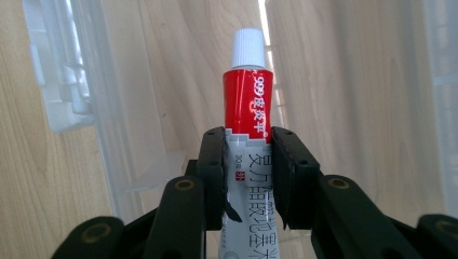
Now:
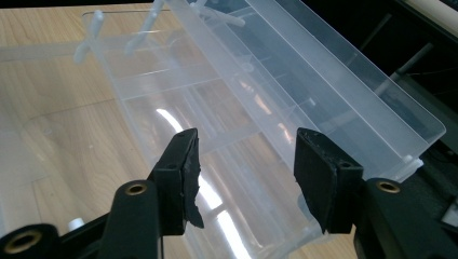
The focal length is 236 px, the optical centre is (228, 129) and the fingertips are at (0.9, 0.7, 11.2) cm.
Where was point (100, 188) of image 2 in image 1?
[225, 36]
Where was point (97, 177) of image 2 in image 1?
[223, 17]
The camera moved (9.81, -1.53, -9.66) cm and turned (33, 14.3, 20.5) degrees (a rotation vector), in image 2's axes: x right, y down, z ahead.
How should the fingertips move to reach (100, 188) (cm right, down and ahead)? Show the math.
Match in image 1: (225, 36)
Lens distortion: small
With the camera's turn undone = (225, 36) rotated by (-33, -14.3, -20.5) degrees = (158, 192)
Shift in x = 158 - 100 = 58 px
Pixels from centre = 158 - 228 = -70 px
Depth = (focal length * move right - pixels from centre * move ahead) / shift = (236 * 9.81 - (-70) * (-9.66)) / 58 = (2315.16 - 676.2) / 58 = 1638.96 / 58 = 28.3 cm
Right of the camera = (x - centre x) * depth / focal length = (100 - 228) * 28.3 / 236 = -15.3 cm
Down from the camera = (y - centre y) * depth / focal length = (188 - 129) * 28.3 / 236 = 7.1 cm
From the fingertips = (right, down, depth) - fingertips = (-15.3, 7.1, 28.3) - (0.9, 0.7, 11.2) = (-16.2, 6.4, 17.1) cm
Between the fingers? no
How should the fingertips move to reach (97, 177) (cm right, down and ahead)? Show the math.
Match in image 1: (223, 17)
Lens distortion: small
With the camera's turn undone = (223, 17) rotated by (-33, -14.3, -20.5) degrees = (151, 176)
Shift in x = 151 - 97 = 54 px
Pixels from centre = 151 - 228 = -77 px
Depth = (focal length * move right - pixels from centre * move ahead) / shift = (236 * 9.81 - (-77) * (-9.66)) / 54 = (2315.16 - 743.82) / 54 = 1571.34 / 54 = 29.1 cm
Right of the camera = (x - centre x) * depth / focal length = (97 - 228) * 29.1 / 236 = -16.2 cm
Down from the camera = (y - centre y) * depth / focal length = (177 - 129) * 29.1 / 236 = 5.9 cm
From the fingertips = (right, down, depth) - fingertips = (-16.2, 5.9, 29.1) - (0.9, 0.7, 11.2) = (-17.1, 5.2, 17.9) cm
Between the fingers? no
